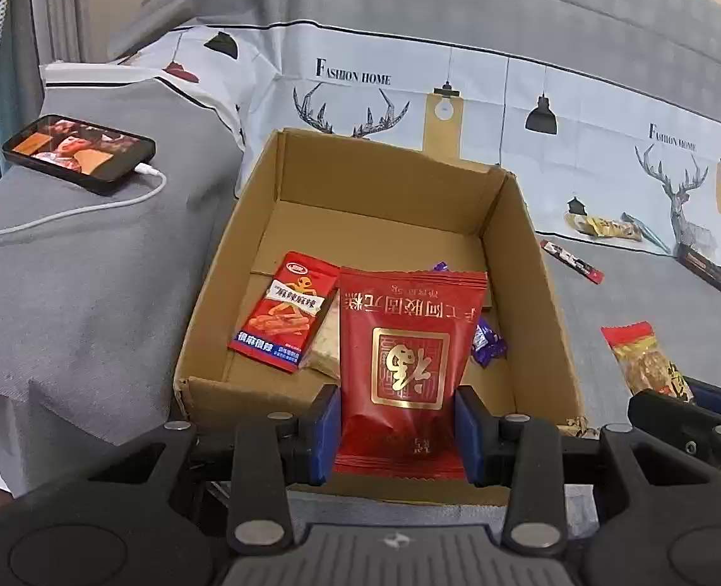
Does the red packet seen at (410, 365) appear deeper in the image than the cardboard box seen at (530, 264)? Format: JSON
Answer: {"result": false}
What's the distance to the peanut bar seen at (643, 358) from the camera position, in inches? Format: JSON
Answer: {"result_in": 7}
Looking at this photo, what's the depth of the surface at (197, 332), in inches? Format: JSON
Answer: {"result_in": 12}
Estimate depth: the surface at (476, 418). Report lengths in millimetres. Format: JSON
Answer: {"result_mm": 117}
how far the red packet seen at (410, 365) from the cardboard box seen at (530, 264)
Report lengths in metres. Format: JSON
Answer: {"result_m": 0.32}
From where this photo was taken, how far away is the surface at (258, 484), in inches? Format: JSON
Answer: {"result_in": 3}
